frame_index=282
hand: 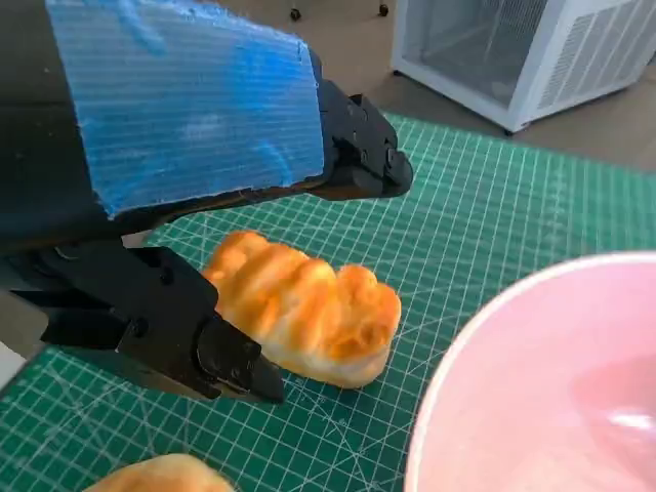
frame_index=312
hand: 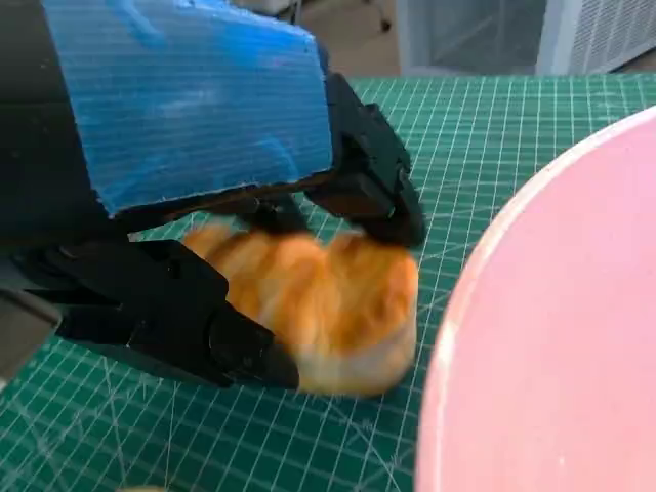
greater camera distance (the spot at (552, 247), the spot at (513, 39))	The spot at (513, 39)
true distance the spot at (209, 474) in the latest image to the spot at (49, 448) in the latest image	7.5cm
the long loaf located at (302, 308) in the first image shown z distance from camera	17.3cm
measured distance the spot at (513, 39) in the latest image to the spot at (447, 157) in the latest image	126.0cm
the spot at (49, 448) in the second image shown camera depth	16.6cm
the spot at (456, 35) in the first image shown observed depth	138.4cm
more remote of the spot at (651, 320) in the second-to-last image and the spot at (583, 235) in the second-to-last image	The spot at (583, 235) in the second-to-last image
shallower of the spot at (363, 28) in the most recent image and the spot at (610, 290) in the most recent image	The spot at (610, 290) in the most recent image
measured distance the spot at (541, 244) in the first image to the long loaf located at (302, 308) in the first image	18.6cm
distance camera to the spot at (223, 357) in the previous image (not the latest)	9.2cm
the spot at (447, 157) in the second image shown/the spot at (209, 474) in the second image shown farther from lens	The spot at (447, 157) in the second image shown
